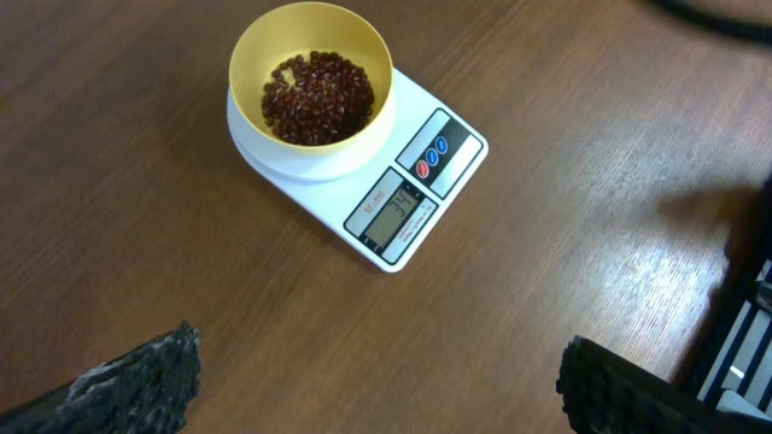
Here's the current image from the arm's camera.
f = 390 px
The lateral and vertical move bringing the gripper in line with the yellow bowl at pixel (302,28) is 6.8 cm left and 7.1 cm up.
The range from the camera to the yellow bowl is 31.5 cm.
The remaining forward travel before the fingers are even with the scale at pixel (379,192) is 24.1 cm.
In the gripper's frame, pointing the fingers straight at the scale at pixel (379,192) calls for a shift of 0.6 cm left and 5.7 cm down.
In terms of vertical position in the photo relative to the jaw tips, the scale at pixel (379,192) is further up.
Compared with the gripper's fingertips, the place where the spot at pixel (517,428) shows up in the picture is lower.
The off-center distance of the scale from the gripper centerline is 0.6 cm left.
